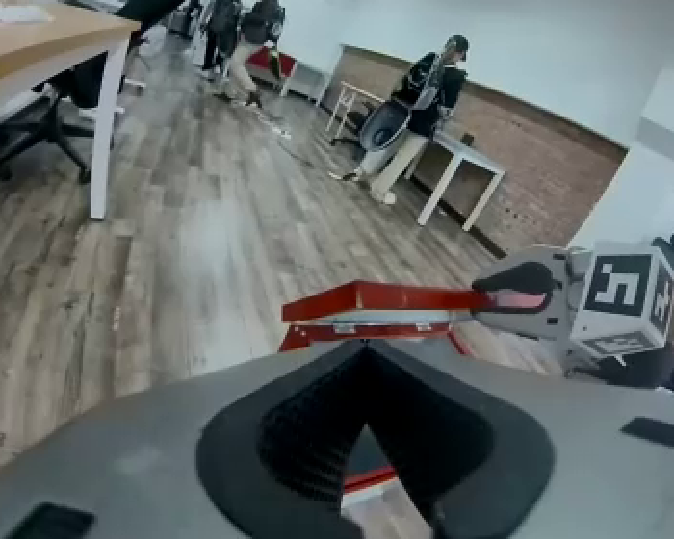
From where the picture was taken, the point at (440, 260) is about 2.06 metres away.
Of the point at (490, 164) and the point at (355, 22), the shallower in depth is the point at (490, 164).
The range from the camera to the point at (349, 18) is 4.35 metres.
Depth comparison of the point at (353, 24) and the point at (570, 183): the farther is the point at (353, 24).
The point at (287, 106) sits 4.12 metres from the camera.
The direct distance between the point at (440, 260) and the point at (353, 24) works out to 5.16 metres.
